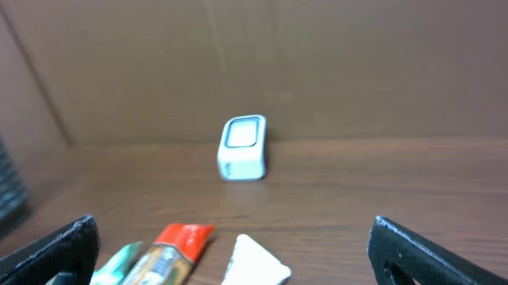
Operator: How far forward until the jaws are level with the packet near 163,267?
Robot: 7.4in
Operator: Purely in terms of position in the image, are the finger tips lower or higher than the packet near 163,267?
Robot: higher
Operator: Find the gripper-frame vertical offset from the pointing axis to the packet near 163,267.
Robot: 9.9in down
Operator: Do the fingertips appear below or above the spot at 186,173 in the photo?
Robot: below
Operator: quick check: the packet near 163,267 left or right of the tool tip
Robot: left
